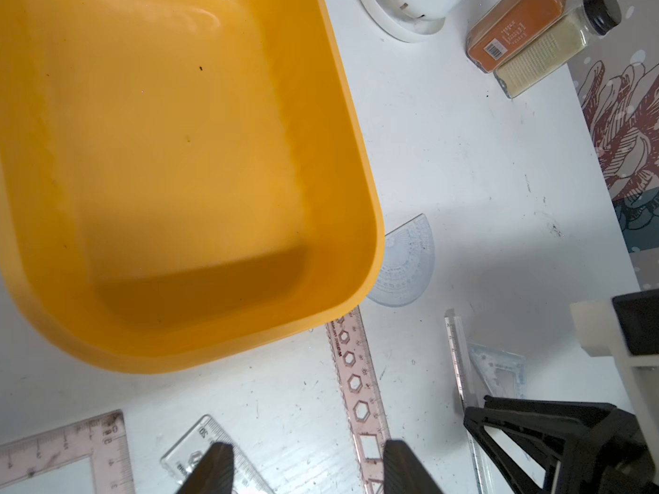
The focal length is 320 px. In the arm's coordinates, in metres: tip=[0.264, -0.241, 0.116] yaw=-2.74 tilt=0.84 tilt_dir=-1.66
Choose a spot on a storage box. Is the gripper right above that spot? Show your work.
Storage box: pixel (155, 168)
Where the gripper would land: (227, 407)
Offset right in the picture ≈ -0.051 m
Offset up in the picture ≈ 0.130 m
Picture right, in the arm's axes = (cos(yaw), sin(yaw)) = (cos(-2.74), sin(-2.74)) = (-0.920, -0.391)
Picture up, in the arm's axes = (-sin(yaw), cos(yaw)) = (0.391, -0.920)
Move = offset right · picture right + offset up · picture up = -0.051 · (-0.920, -0.391) + 0.130 · (0.391, -0.920) = (0.098, -0.100) m
Target = tip + move = (0.264, -0.241) + (0.098, -0.100) = (0.362, -0.341) m
Distance to move = √(0.098² + (-0.100)²) = 0.140 m
Lined up (within 0.02 m)? 0.140 ≥ 0.02, so no
